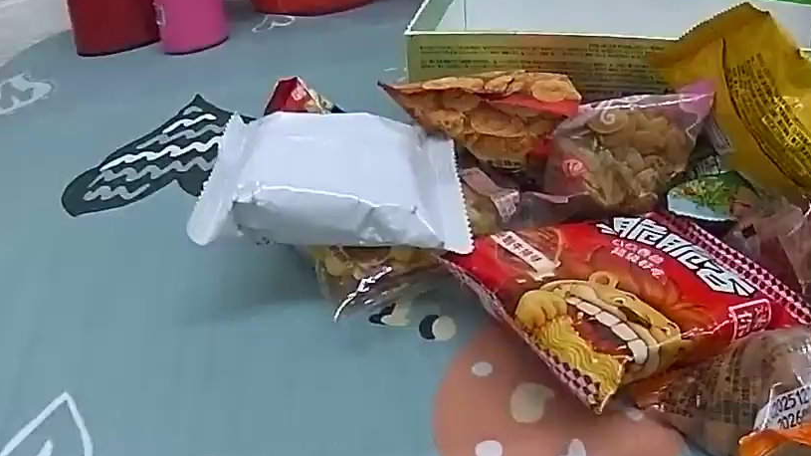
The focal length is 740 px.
If a sheet were pulled sideways across the picture so it covered the red noodle packet seen at 619,302 before the white packet seen at 330,182, which side would it come from, right or left?
right
To push the white packet seen at 330,182 toward the red noodle packet seen at 619,302, which side of the white packet seen at 330,182 does my hand go on, left or right, from the camera's view?
left
